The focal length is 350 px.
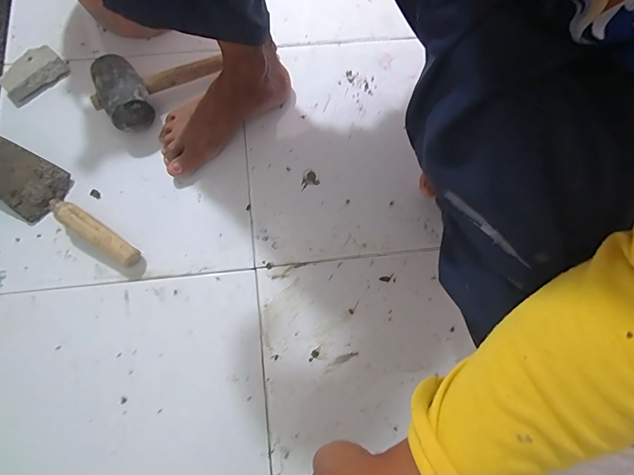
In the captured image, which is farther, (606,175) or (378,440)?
(378,440)

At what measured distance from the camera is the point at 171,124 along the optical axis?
1.840 feet

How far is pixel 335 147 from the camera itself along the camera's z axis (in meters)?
0.60

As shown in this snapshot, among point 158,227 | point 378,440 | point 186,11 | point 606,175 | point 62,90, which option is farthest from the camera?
point 62,90

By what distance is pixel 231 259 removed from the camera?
52.8 centimetres

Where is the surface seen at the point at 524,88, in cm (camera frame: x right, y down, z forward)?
(14.5, -10.5, 26.0)

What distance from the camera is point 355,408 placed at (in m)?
0.48

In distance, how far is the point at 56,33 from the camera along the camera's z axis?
65.7cm

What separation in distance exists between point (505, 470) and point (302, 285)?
343 millimetres

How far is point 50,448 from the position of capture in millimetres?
432

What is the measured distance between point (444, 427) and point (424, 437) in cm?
1.5

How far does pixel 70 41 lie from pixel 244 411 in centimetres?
68.4

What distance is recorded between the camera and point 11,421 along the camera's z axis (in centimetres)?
43.7

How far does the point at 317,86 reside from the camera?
2.054ft

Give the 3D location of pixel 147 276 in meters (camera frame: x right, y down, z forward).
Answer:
(-0.251, 0.057, 0.512)

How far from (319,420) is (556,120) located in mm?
425

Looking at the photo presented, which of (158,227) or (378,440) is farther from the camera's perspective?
(158,227)

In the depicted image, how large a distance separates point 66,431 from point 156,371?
0.425ft

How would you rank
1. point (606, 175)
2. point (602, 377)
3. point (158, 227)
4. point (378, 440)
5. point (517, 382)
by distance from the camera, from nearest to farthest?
point (602, 377), point (517, 382), point (606, 175), point (378, 440), point (158, 227)

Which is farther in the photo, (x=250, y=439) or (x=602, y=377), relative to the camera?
(x=250, y=439)

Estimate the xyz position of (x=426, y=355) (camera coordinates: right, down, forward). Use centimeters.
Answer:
(15.5, 16.9, 50.8)

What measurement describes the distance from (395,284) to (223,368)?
0.28 m

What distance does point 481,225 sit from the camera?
29.0 cm
